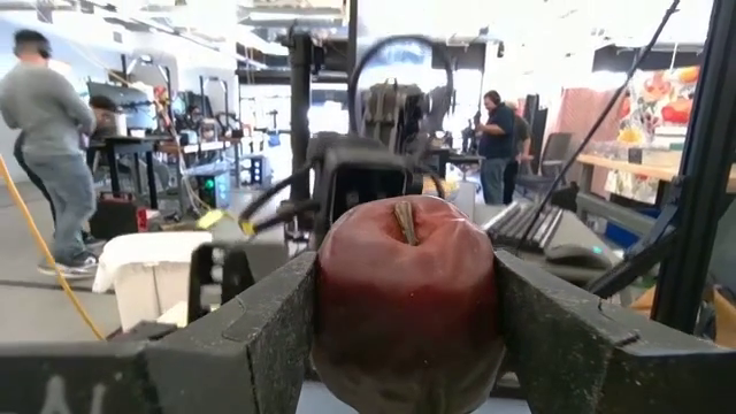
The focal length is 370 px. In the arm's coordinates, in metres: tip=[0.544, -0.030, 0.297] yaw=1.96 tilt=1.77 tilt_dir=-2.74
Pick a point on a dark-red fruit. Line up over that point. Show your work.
Dark-red fruit: pixel (405, 301)
Where the gripper would land: (405, 275)
Error right in the image ≈ -0.002 m
Error up in the image ≈ -0.019 m
Image right, in the arm's axes = (cos(yaw), sin(yaw)) = (cos(1.96), sin(1.96)) = (-0.379, 0.925)
Image up, in the arm's axes = (-sin(yaw), cos(yaw)) = (-0.925, -0.379)
Move = error right * image right + error up * image up = -0.002 * (-0.379, 0.925) + (-0.019) * (-0.925, -0.379) = (0.018, 0.005) m
Goal = tip + move = (0.544, -0.030) + (0.018, 0.005) = (0.562, -0.025) m
Distance to move = sqrt(0.018^2 + 0.005^2) = 0.019 m
Lined up already (within 0.02 m)? 0.019 < 0.02, so yes
